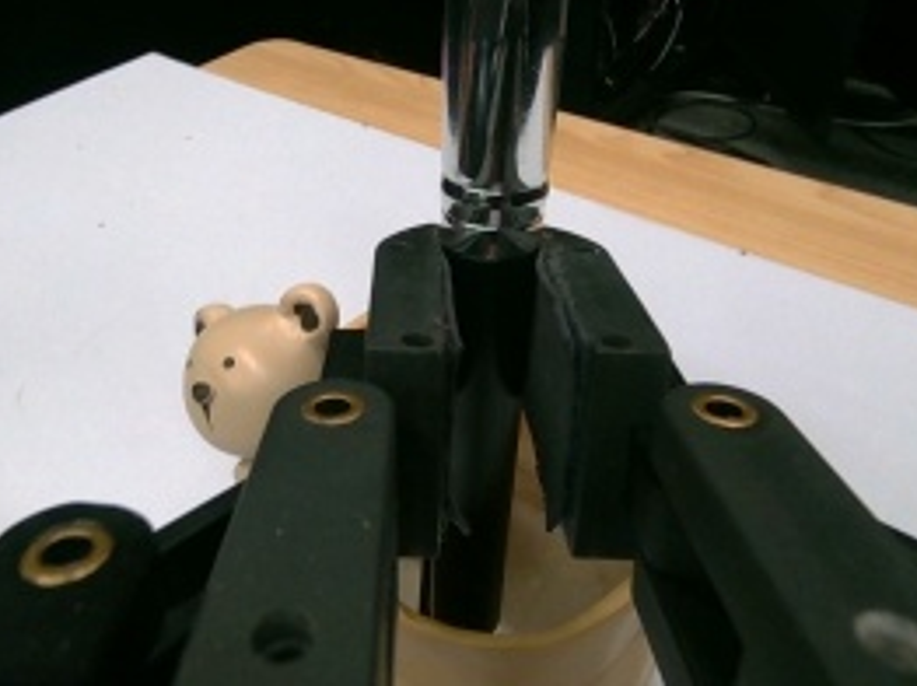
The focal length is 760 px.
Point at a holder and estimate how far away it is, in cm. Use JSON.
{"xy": [519, 642], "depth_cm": 9.5}
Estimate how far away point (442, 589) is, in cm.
10.3
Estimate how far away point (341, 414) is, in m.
0.069
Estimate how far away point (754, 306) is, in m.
0.263
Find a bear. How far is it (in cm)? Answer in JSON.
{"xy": [250, 362], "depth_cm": 11.5}
